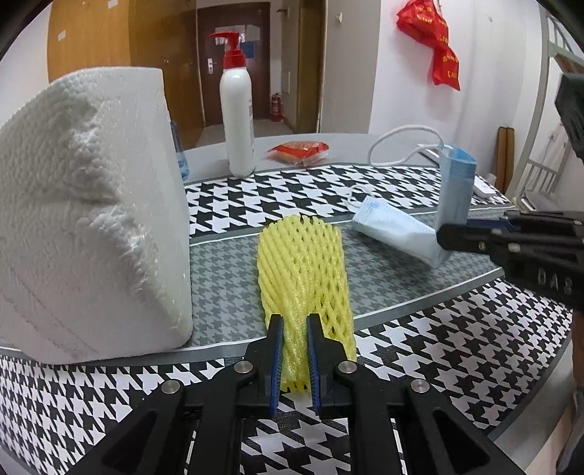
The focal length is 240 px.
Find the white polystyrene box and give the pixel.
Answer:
(80,207)

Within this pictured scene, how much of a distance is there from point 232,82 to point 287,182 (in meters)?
0.15

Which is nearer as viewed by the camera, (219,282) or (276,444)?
(276,444)

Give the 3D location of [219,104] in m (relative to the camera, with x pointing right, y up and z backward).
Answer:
(-1.095, 2.056, -3.104)

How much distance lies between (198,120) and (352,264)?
3.26 meters

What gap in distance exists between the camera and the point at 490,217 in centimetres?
26.2

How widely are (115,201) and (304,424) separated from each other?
14.3cm

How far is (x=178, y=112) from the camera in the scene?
5.844ft

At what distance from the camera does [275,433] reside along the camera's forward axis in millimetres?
97

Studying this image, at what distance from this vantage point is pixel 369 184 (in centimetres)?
29.7

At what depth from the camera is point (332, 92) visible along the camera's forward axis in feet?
5.14

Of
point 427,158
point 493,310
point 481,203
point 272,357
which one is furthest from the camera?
point 427,158

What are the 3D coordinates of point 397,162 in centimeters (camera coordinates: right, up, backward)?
(17.7, 13.0, -36.2)

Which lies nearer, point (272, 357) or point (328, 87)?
point (272, 357)

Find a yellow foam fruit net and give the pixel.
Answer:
[302,261]

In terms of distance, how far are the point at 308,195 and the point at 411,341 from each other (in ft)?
0.63

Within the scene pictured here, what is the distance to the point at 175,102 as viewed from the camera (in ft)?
5.54

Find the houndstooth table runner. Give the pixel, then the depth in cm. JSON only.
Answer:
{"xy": [427, 345], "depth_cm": 13.5}

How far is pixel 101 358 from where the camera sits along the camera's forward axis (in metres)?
0.11

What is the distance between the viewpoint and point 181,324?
0.13m
